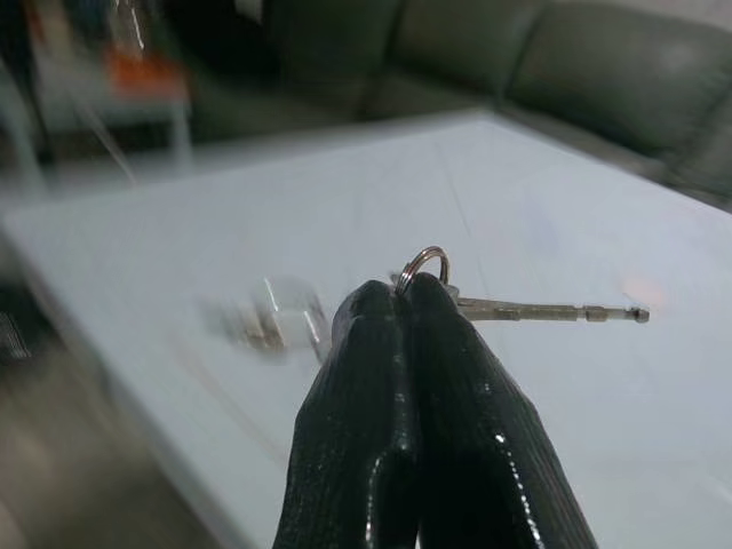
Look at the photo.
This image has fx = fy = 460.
Measured point to point, the surface at (705, 503) and the surface at (262, 418) are 10 inches apart.
Out of the surface at (622, 419) and the surface at (219, 415), closest to the camera is the surface at (219, 415).
The photo places the surface at (69, 420) at a depth of 35 inches.
